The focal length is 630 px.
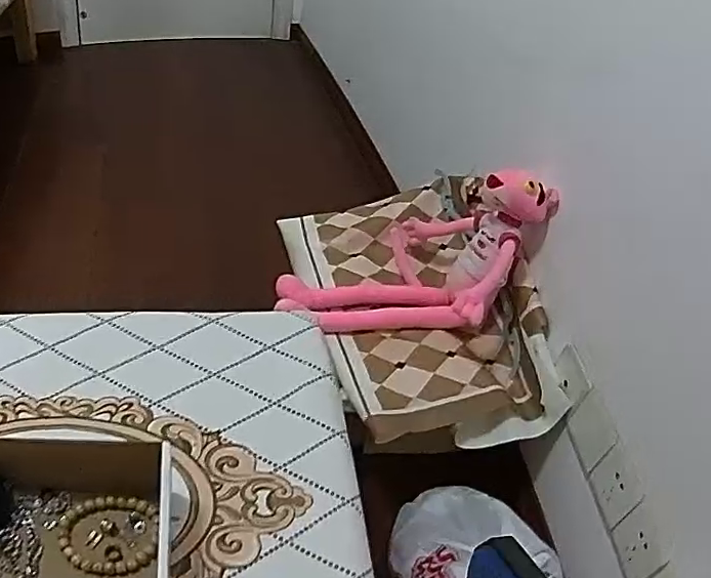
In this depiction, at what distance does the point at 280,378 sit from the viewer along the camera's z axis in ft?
1.89

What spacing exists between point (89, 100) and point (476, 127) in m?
1.37

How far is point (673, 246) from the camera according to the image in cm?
68.1

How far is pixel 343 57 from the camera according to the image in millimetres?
1935

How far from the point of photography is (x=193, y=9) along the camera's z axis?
232.2 cm

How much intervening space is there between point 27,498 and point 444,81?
1114 mm

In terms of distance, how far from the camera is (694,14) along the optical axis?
1.953 ft

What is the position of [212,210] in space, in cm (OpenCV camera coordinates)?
(-34.6, -19.6, 152.7)

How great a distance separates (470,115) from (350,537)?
2.931 ft

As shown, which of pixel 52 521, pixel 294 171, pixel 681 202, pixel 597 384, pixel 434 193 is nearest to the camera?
pixel 52 521

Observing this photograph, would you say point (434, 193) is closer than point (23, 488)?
No

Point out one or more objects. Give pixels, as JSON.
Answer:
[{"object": "white plastic bag", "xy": [455, 577]}, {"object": "pink plush toy", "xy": [445, 270]}]

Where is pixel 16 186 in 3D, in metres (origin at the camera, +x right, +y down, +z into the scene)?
(-0.878, -0.295, 1.492)

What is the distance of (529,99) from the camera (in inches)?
37.77

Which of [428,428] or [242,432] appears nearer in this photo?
[242,432]

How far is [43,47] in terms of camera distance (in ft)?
7.26

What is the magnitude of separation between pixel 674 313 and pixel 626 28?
1.157 ft

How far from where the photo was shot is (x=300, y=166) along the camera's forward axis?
1746 millimetres
